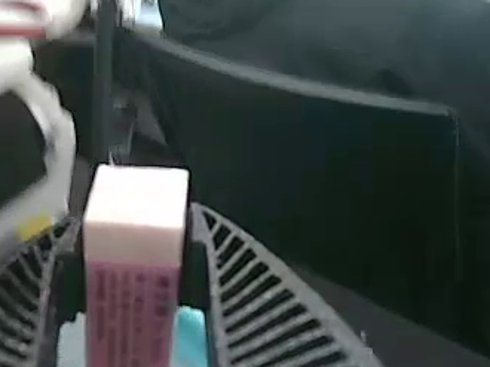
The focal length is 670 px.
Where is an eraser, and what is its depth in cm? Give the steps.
Pixel: (135, 317)
Edges: (86, 304), (176, 310)
Span in the image = sqrt((176 - 86)^2 + (310 - 304)^2) = 90 px
True span ≈ 1.6 cm
Depth = focal length * true span / span in the image = 670 * 1.6 / 90 = 11.9 cm
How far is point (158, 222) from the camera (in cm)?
11.5
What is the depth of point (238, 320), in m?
0.096
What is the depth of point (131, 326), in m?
0.125
